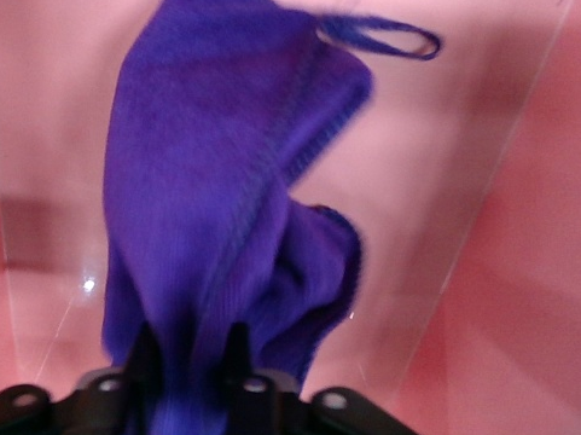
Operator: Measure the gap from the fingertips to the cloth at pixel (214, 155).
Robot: about 0.070 m
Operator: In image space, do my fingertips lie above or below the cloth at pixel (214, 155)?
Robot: below
